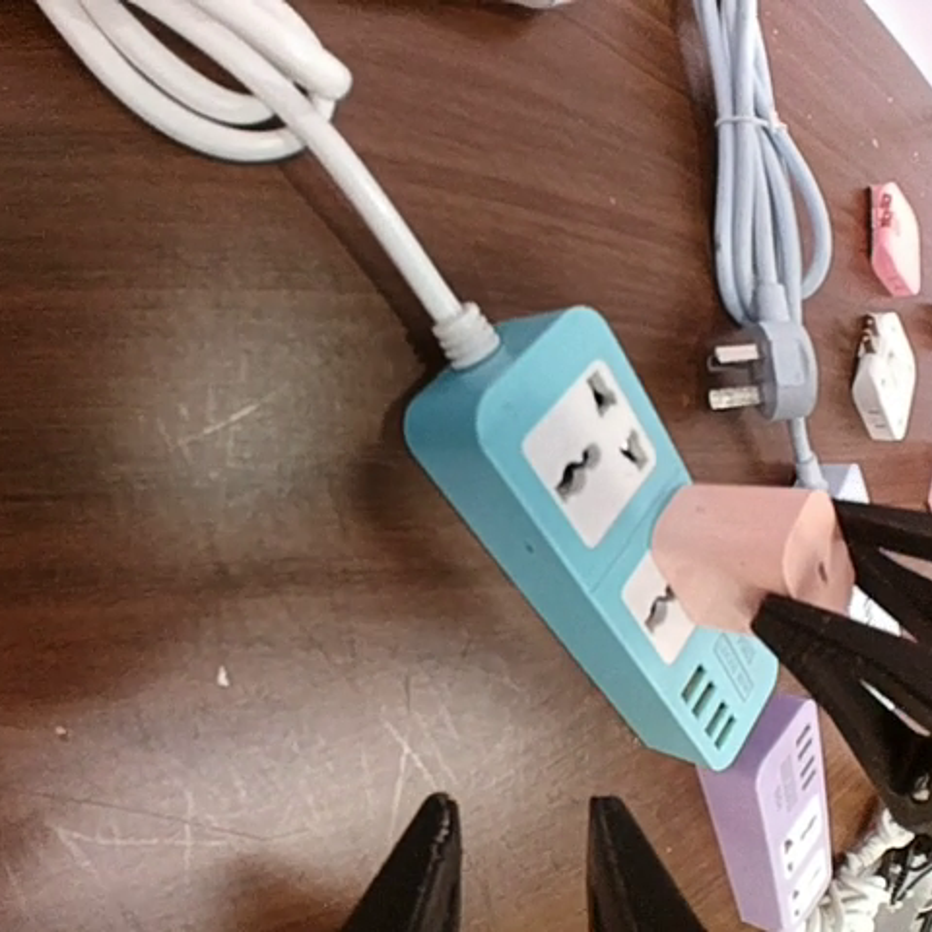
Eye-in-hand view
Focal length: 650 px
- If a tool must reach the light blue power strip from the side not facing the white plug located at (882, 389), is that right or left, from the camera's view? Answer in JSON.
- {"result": "left"}
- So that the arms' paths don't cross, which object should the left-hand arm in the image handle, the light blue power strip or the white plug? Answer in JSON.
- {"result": "the light blue power strip"}
